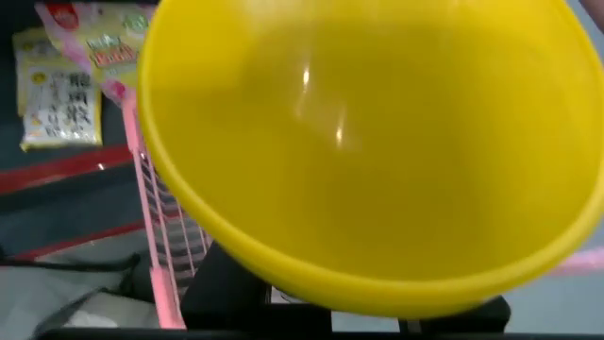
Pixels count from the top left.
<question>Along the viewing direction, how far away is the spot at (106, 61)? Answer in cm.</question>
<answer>52 centimetres</answer>
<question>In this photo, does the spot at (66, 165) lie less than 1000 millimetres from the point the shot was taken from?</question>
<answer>yes</answer>
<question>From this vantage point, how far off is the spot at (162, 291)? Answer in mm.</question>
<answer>339 millimetres</answer>
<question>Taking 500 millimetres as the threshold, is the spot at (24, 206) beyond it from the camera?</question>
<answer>yes</answer>
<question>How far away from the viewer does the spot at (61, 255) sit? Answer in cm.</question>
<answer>95 centimetres</answer>
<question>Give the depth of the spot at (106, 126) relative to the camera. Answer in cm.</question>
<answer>60 centimetres</answer>
